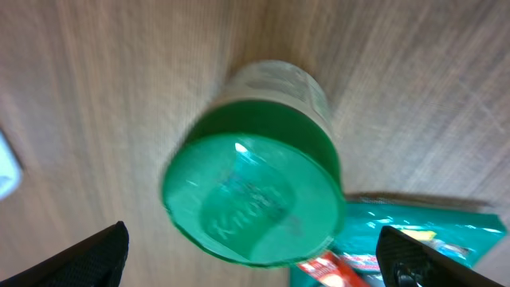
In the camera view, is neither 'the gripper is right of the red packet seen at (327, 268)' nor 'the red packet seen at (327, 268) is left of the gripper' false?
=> no
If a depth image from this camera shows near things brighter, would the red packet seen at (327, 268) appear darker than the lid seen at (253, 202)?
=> yes
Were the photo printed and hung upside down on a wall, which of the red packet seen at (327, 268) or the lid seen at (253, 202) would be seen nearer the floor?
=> the lid
